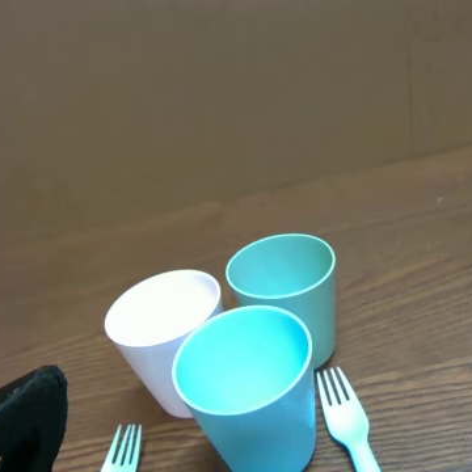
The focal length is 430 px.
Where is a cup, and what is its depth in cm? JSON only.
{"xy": [160, 310], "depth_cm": 30.2}
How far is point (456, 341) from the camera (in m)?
0.312
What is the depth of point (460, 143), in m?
0.612
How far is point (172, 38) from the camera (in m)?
0.506
